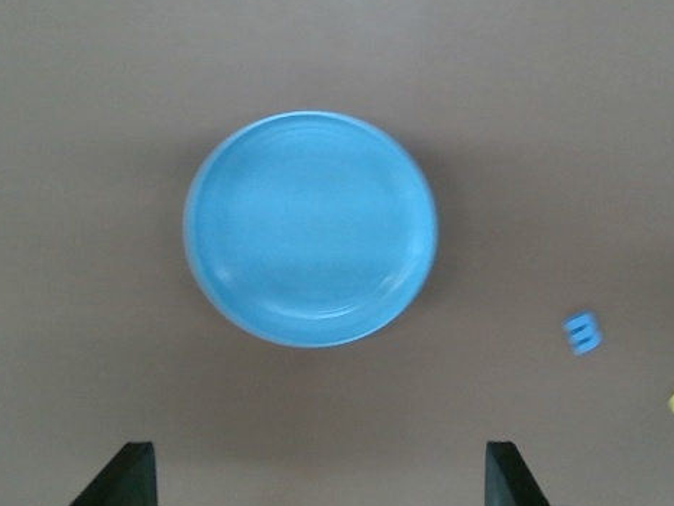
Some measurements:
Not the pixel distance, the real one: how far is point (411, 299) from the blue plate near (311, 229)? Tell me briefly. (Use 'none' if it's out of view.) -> It comes to 11.0 centimetres.
